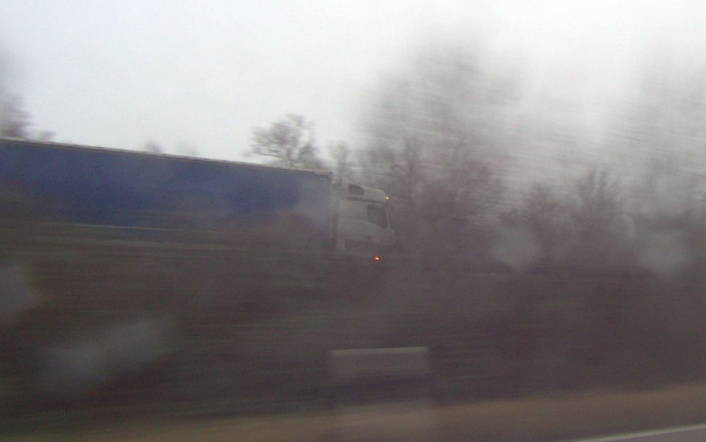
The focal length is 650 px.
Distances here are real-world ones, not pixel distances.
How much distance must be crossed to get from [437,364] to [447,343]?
0.53 m

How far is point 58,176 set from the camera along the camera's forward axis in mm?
22883

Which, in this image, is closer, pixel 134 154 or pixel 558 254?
pixel 558 254

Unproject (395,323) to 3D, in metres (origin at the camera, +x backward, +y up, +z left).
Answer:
(-10.34, -1.55, -0.69)

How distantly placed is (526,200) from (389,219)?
3.52 meters

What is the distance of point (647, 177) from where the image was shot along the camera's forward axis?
1324 cm

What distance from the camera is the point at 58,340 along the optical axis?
31.2 ft

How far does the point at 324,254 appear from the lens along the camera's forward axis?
12936 millimetres

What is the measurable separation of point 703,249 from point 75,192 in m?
19.1

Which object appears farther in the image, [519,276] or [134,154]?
[134,154]

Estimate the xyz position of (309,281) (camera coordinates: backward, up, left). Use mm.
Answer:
(-11731, -1028, 724)

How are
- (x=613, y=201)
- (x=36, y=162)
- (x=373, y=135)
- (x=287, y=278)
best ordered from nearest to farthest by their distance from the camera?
(x=287, y=278), (x=613, y=201), (x=373, y=135), (x=36, y=162)

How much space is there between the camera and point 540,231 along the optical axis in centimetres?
1252

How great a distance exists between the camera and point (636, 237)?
13.8 metres

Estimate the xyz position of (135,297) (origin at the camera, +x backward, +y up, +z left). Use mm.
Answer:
(-9575, -1027, 2930)

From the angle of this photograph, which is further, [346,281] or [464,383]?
[346,281]

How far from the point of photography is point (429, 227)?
1252 cm

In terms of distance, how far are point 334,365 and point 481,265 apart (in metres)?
3.34

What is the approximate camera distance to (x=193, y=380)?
9.34m

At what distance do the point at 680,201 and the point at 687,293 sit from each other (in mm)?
2014

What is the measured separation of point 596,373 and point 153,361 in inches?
299

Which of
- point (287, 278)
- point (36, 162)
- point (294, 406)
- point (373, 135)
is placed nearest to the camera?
point (294, 406)

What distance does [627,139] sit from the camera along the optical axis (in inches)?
589
